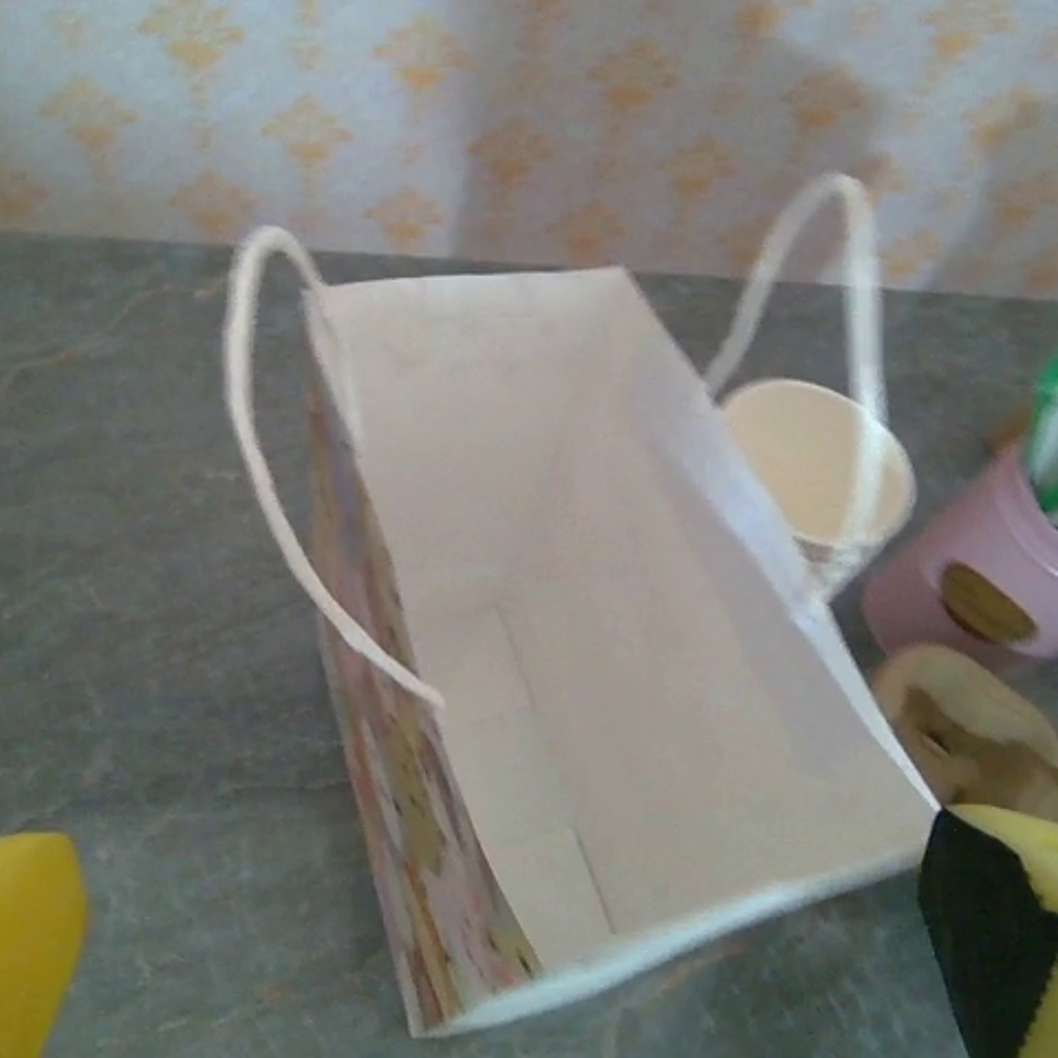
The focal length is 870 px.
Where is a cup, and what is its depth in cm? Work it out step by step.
Location: (799, 430)
Edge pixels: (780, 379), (880, 548)
Span in the image = √((880 − 780)² + (548 − 379)²) = 196 px
Physical span ≈ 8.8 cm
Depth = focal length × physical span / span in the image = 870 × 8.8 / 196 = 39.1 cm
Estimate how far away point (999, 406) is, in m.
0.707
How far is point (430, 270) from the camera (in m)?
0.686
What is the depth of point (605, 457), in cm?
35.4
